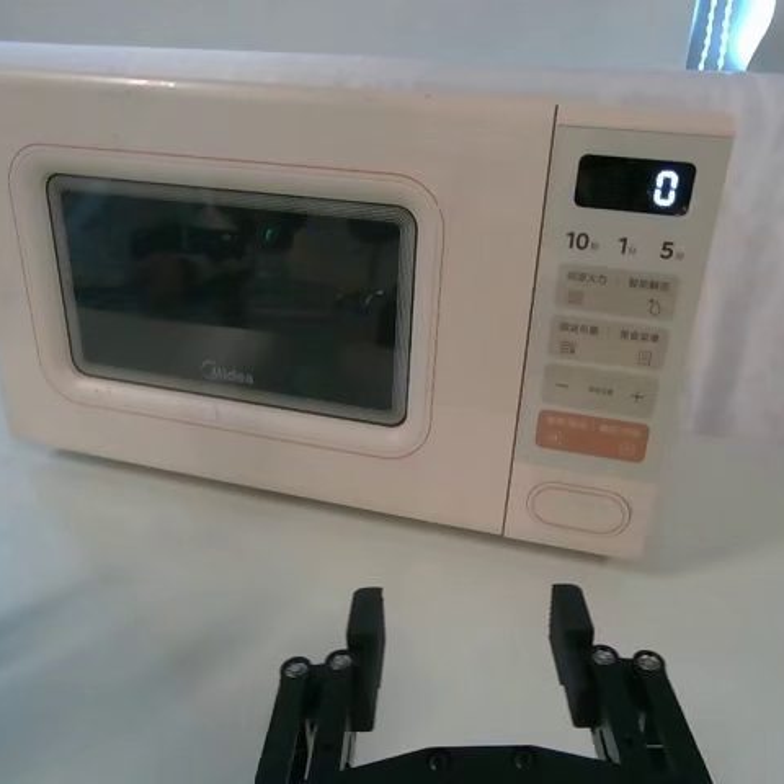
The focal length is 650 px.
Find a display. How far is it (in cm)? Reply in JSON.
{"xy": [634, 185], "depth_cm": 29.6}
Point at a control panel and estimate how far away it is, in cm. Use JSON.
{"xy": [610, 327], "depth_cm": 32.2}
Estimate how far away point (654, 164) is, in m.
0.291
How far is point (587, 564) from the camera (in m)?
0.386
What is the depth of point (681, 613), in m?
0.353
